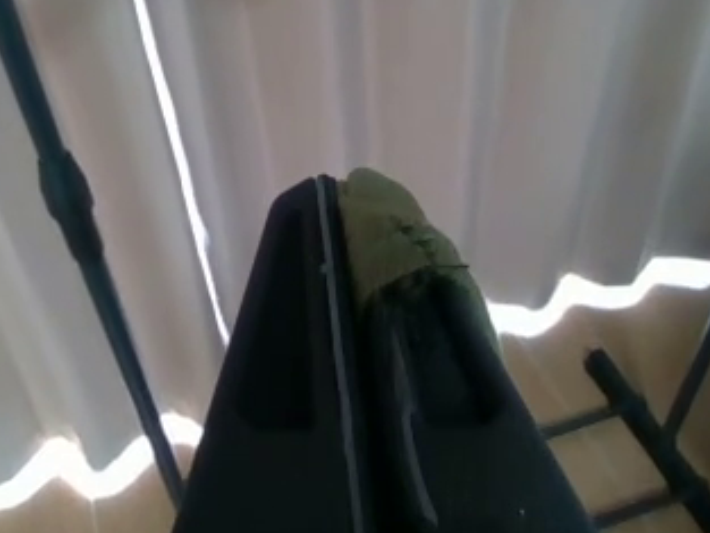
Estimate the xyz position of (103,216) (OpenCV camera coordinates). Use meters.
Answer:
(-0.328, -0.067, 0.929)

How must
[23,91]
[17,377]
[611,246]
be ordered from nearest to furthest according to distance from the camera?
[23,91]
[17,377]
[611,246]

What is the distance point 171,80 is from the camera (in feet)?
2.601

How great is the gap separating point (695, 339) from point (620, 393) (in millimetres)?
205

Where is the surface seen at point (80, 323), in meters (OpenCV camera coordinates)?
(-0.389, 0.079, 1.013)

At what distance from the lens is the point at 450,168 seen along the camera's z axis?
104.7 cm

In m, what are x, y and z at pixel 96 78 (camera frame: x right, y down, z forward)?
(-0.284, -0.208, 0.774)

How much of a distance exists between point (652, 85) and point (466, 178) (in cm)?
30.4

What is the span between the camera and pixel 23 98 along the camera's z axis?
0.441m

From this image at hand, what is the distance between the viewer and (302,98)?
2.905 feet

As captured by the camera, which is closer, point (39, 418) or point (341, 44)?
point (341, 44)

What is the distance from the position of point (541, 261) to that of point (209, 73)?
70.4cm

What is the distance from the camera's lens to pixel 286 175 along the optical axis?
0.964 metres

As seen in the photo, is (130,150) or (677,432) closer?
(130,150)

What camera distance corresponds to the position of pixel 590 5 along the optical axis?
3.131 ft

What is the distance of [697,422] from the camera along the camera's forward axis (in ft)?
4.176

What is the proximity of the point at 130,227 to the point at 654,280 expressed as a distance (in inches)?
39.35

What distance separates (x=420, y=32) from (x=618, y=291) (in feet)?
2.484

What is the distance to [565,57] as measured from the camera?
100.0cm

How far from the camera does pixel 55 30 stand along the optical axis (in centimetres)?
73.7

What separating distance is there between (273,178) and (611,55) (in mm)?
489

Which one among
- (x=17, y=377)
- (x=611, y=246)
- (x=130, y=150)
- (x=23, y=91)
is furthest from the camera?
(x=611, y=246)
